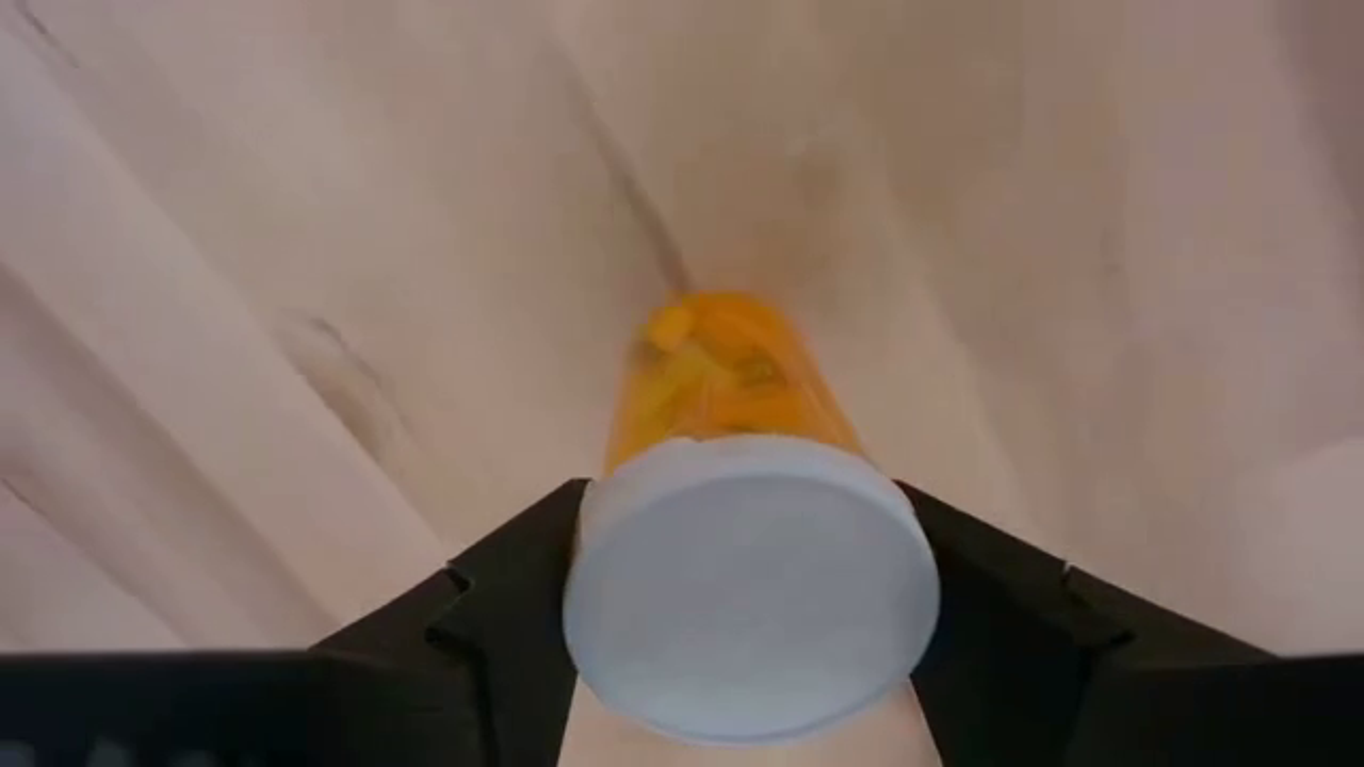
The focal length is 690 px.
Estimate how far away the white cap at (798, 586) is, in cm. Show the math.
Actual size ≈ 4.1 cm
Edge pixels: (566, 600), (937, 578)
Apparent size = √((937 - 566)² + (600 - 578)²) = 372 px
Depth = focal length × actual size / apparent size = 690 × 4.1 / 372 = 7.6 cm
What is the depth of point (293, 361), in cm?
16.5
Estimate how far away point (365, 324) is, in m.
0.16
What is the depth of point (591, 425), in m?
0.17
